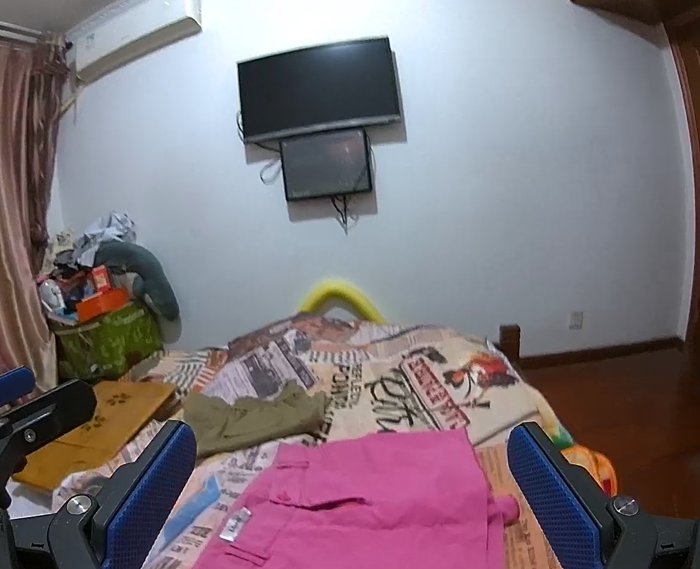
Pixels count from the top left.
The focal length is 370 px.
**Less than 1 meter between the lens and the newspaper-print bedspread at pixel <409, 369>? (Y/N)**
Y

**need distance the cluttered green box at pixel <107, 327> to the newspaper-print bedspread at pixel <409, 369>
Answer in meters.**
1.38 meters

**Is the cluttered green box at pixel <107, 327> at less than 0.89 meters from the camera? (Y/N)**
N

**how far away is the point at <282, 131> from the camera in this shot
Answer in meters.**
1.56 meters

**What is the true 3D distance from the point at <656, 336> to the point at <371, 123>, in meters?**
2.00 meters

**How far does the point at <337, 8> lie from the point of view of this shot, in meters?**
1.46 meters

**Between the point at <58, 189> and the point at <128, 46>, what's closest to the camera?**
the point at <128, 46>

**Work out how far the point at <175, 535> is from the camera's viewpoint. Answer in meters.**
0.32 meters

